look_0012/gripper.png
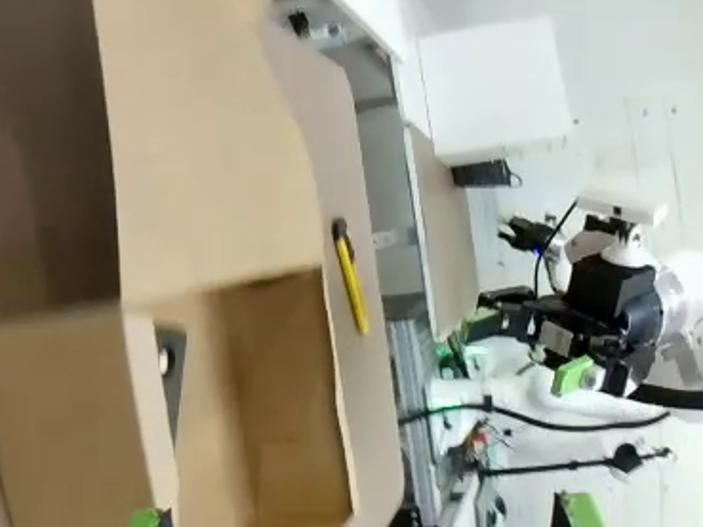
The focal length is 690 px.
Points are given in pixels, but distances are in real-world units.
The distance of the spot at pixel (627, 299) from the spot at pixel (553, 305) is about 0.063 meters.
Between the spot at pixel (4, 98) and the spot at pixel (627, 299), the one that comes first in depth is the spot at pixel (4, 98).
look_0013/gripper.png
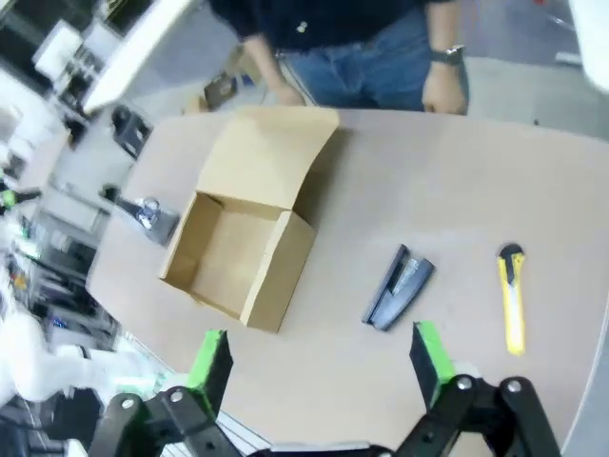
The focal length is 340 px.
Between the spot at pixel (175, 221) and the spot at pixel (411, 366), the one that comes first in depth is the spot at pixel (411, 366).
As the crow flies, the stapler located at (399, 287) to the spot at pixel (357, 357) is 0.117 meters.
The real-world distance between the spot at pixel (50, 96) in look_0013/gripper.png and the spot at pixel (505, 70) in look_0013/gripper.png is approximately 5.375 meters.
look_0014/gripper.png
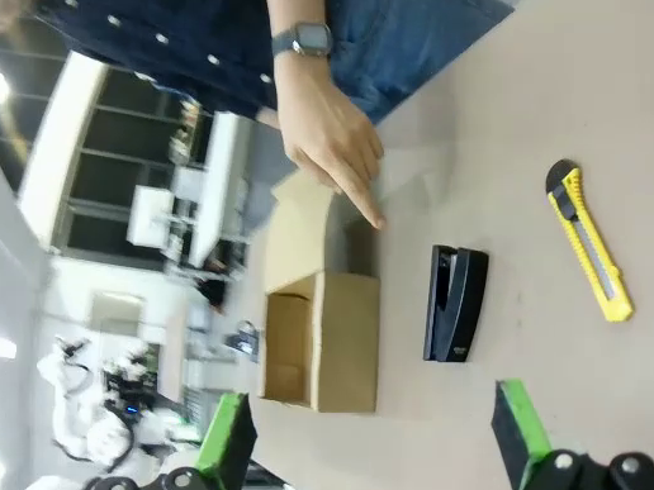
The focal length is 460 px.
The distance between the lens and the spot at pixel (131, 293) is 5.687 meters.
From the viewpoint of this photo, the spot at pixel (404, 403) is 0.506 meters away.
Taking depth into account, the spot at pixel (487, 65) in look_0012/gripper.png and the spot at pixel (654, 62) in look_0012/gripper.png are 1.354 meters apart.
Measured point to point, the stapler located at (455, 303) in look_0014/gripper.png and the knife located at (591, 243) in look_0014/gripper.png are 0.144 meters apart.
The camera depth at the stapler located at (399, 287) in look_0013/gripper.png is 0.444 meters.
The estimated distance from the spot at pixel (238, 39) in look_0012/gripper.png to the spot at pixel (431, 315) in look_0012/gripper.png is 1.509 meters.
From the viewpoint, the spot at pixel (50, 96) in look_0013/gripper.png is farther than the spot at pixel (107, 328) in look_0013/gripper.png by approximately 1.601 meters.
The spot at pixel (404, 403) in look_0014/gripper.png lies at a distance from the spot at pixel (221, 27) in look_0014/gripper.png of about 0.609 meters.
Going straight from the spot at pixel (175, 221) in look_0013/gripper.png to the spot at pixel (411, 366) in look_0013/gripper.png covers 0.598 meters.
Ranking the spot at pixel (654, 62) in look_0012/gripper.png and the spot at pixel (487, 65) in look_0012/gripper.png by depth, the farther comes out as the spot at pixel (654, 62) in look_0012/gripper.png.
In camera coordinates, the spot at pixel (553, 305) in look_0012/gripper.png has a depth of 0.556 meters.
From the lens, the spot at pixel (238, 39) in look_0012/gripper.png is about 0.401 meters away.
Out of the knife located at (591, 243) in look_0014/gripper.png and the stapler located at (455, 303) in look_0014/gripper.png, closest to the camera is the knife.
